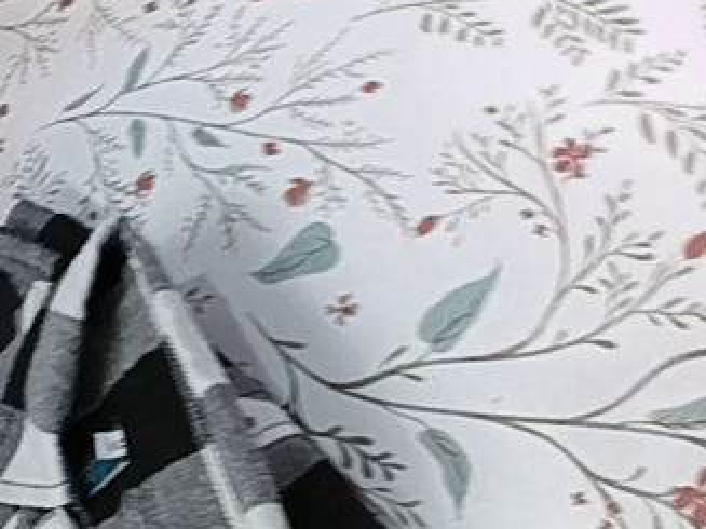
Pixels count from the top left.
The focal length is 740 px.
pixel x=65, y=16 camera distance (inches): 14.9
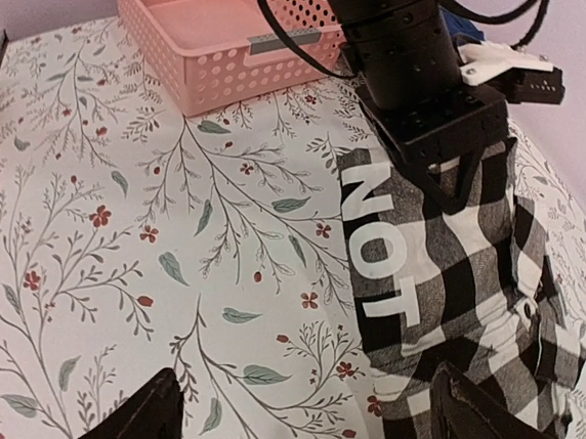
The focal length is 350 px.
pixel x=453, y=133 camera distance (inches): 6.3
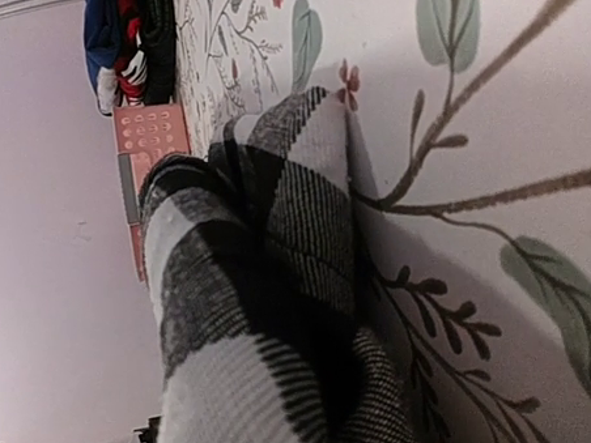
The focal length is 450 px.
pixel x=127, y=140 camera distance (inches): 18.7
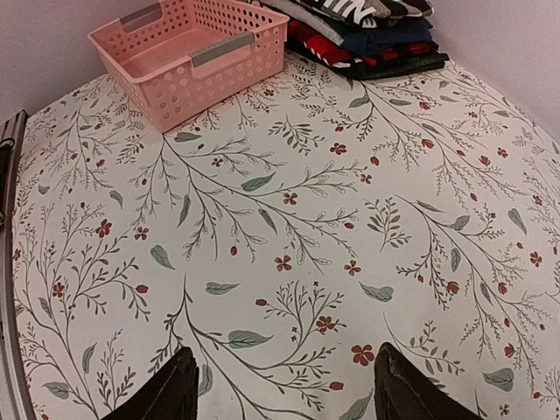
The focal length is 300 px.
pixel x=133, y=167 camera distance (inches): 11.8
